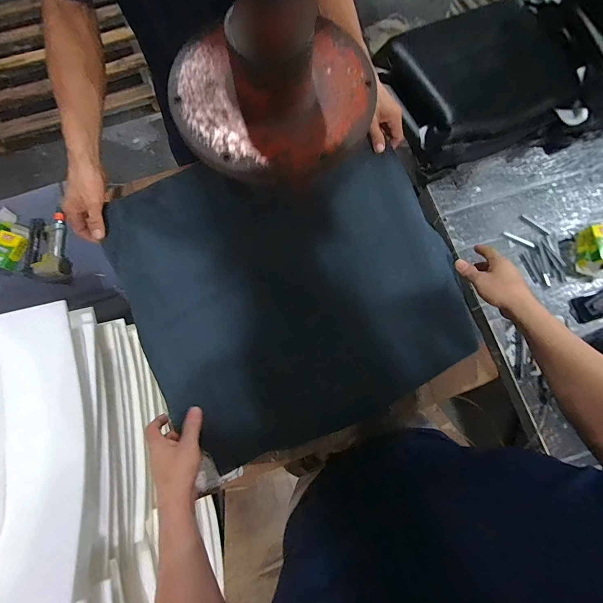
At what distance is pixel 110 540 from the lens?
0.707 m

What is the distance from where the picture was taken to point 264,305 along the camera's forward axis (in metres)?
0.648

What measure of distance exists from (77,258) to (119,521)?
0.755 metres

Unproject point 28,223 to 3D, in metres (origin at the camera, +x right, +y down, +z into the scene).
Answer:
(-0.873, -0.248, 1.039)

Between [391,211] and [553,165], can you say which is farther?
[553,165]

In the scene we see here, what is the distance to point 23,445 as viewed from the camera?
674mm

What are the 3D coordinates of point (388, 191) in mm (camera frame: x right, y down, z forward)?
(174, -218, 638)

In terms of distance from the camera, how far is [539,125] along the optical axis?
3.453ft

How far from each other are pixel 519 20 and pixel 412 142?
480 millimetres

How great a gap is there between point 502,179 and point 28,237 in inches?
60.59

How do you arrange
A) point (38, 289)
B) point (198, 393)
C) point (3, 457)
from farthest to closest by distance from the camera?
point (38, 289) > point (3, 457) > point (198, 393)

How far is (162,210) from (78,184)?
13.4cm

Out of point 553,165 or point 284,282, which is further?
point 553,165

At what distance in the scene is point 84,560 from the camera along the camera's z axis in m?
0.601

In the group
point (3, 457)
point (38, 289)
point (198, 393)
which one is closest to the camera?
point (198, 393)

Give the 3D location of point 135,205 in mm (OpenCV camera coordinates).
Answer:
(-319, -183, 622)

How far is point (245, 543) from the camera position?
1.213 m

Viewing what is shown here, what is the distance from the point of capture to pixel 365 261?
633mm

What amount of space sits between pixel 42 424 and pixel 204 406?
0.387m

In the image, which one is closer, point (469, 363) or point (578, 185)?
point (469, 363)

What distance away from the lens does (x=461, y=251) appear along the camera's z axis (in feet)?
3.298

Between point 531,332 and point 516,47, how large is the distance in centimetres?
106.9

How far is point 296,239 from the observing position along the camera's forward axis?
0.633 metres
